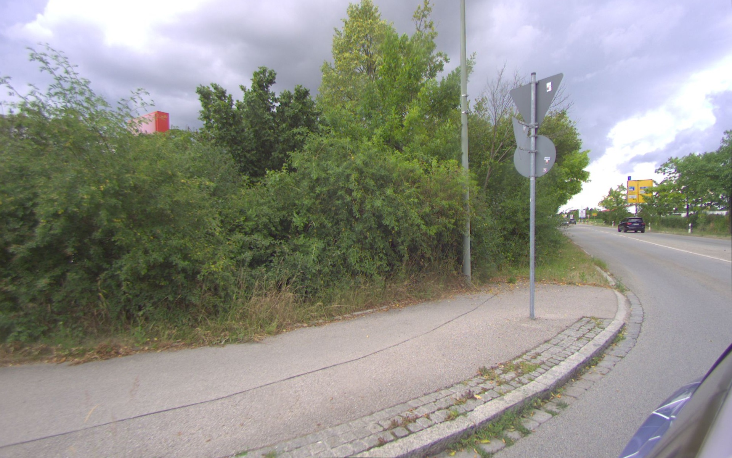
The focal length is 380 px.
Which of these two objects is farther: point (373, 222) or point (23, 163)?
point (373, 222)

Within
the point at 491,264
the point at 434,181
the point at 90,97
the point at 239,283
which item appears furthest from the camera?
the point at 491,264

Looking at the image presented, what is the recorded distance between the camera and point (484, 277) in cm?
878

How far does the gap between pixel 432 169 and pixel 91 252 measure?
5696 millimetres

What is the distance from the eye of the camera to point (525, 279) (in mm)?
9130

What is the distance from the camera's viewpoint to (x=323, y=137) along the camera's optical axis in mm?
6619

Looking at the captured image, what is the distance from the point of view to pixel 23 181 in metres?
4.01

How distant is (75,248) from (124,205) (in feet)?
3.01

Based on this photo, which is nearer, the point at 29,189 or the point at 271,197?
the point at 29,189

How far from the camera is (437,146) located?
8.37m

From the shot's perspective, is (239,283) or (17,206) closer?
(17,206)

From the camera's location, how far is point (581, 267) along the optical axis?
441 inches

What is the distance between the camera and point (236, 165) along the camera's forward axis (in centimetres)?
918

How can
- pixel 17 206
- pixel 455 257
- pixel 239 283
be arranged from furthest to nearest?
pixel 455 257 > pixel 239 283 > pixel 17 206

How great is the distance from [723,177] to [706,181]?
119 centimetres

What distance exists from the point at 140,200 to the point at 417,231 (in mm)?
4266

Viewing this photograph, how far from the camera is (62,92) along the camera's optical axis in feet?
12.4

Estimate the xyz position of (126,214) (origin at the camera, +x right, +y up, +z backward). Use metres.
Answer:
(-2.73, 0.12, -4.40)

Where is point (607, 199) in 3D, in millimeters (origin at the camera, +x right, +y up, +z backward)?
(46209, 4537, -70997)

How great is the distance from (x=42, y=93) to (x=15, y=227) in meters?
1.46

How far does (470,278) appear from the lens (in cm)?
787

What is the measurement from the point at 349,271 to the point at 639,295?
227 inches

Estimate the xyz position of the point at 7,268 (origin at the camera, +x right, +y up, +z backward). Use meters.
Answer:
(-3.99, -0.48, -4.28)
